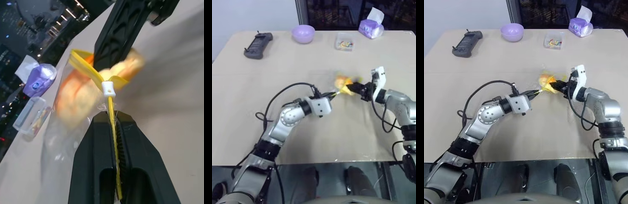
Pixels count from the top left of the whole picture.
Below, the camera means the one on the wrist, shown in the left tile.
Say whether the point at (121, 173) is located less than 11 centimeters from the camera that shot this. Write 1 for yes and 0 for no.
1

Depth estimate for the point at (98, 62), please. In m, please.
Approximately 0.140 meters

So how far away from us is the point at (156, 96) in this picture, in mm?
Approximately 191 millimeters

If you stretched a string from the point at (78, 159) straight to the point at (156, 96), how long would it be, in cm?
Approximately 14.7 centimeters

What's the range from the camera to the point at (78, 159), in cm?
Approximately 6.4 centimeters

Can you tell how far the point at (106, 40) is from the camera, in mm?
Approximately 137 millimeters

